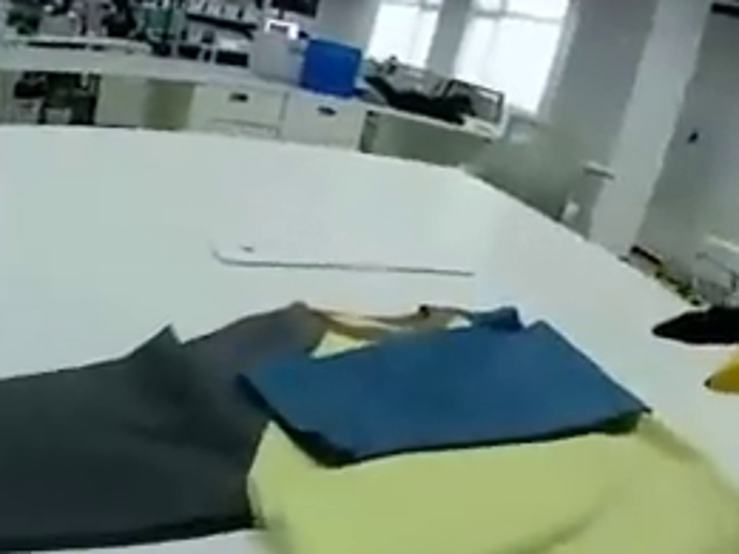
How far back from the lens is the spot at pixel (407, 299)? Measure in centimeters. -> Approximately 54.1 centimeters.
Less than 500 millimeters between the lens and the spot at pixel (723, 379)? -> Yes
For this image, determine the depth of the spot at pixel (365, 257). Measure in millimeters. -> Approximately 617 millimeters.
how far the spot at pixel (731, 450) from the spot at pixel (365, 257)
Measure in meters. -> That's roughly 0.403 meters.
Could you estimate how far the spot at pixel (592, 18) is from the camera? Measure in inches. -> Approximately 160.5 inches.
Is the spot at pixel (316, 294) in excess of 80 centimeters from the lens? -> No
